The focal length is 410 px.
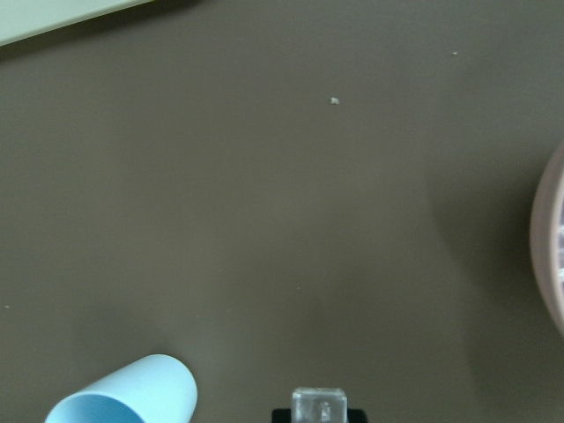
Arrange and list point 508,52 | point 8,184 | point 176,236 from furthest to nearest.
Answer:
point 8,184, point 176,236, point 508,52

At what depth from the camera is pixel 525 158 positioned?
26.4cm

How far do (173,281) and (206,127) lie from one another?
0.390 feet

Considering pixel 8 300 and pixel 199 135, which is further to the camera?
pixel 8 300

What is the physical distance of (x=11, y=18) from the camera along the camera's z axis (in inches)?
12.55

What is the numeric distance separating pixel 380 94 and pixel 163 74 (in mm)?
159

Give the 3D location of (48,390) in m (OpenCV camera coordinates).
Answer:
(-0.192, 0.148, 0.332)

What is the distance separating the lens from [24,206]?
0.328 metres

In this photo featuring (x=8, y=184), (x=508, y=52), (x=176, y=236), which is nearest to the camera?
(x=508, y=52)

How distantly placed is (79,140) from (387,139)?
233 mm

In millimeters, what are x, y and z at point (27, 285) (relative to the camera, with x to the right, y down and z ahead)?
(-208, 61, 331)

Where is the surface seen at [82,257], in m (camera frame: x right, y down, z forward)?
(-0.158, 0.038, 0.321)

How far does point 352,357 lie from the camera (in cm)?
28.9

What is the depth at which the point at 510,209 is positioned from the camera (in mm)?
267

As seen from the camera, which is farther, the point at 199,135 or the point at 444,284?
the point at 199,135

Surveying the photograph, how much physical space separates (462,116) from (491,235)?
0.081 m

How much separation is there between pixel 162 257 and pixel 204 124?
0.345ft

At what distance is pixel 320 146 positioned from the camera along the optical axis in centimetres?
28.6

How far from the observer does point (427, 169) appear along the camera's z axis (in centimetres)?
27.5

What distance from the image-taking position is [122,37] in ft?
1.008

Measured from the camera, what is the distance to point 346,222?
0.286m

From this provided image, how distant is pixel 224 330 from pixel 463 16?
27.3 centimetres
